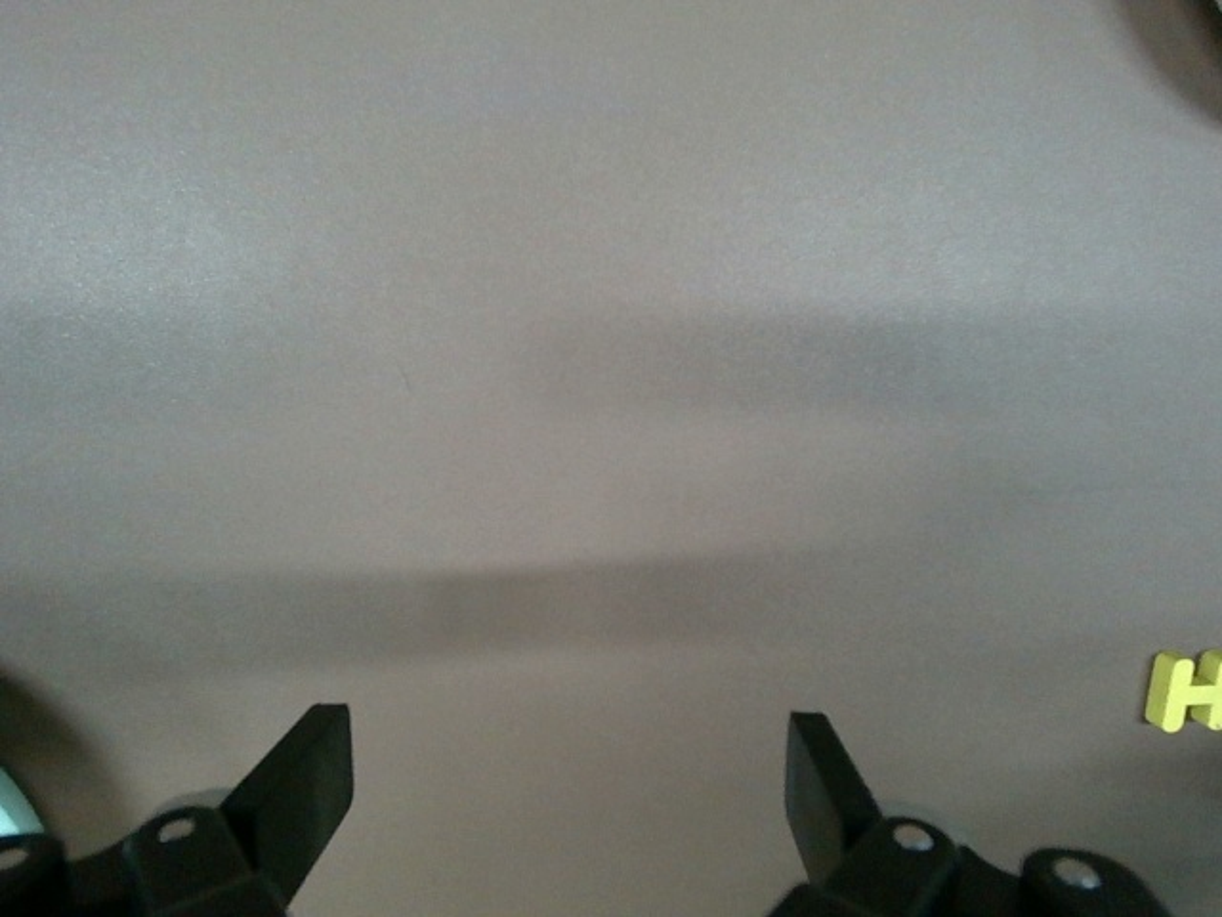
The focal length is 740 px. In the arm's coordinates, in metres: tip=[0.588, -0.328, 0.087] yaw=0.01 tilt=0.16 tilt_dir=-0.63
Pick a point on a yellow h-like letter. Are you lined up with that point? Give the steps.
Yellow h-like letter: pixel (1186, 688)
Going straight down, the gripper lands at: (552, 599)
Gap right in the picture ≈ 0.245 m
Gap up in the picture ≈ -0.051 m
Picture right, in the arm's axes = (cos(yaw), sin(yaw)) = (cos(0.01), sin(0.01)) = (1.000, 0.010)
Picture up, in the arm's axes = (-sin(yaw), cos(yaw)) = (-0.010, 1.000)
Move = gap right × picture right + gap up × picture up = 0.245 × (1.000, 0.010) + (-0.051) × (-0.010, 1.000) = (0.246, -0.049) m
Goal = tip + move = (0.588, -0.328) + (0.246, -0.049) = (0.834, -0.377) m
Length of the move = √(0.246² + (-0.049)²) = 0.251 m
Lined up (within 0.02 m)? 0.251 ≥ 0.02, so no
